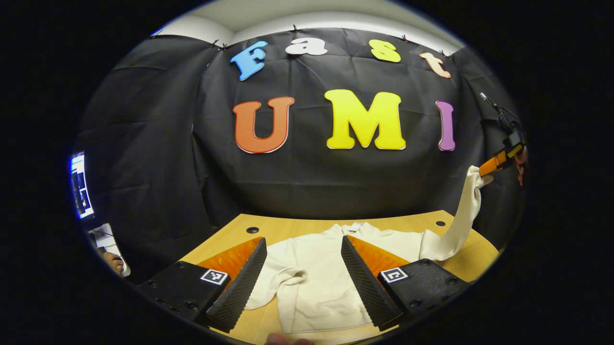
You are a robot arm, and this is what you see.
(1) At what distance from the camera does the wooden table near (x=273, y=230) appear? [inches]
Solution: Roughly 21.8 in.
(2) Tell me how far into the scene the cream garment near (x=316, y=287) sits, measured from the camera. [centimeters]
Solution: Depth: 25.3 cm.
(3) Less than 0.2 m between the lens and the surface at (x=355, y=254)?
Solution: Yes
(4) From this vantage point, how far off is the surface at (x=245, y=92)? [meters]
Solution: That's 0.602 m.
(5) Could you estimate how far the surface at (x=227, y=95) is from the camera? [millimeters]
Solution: That's 605 mm.
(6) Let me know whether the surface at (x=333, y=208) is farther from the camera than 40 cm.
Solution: Yes
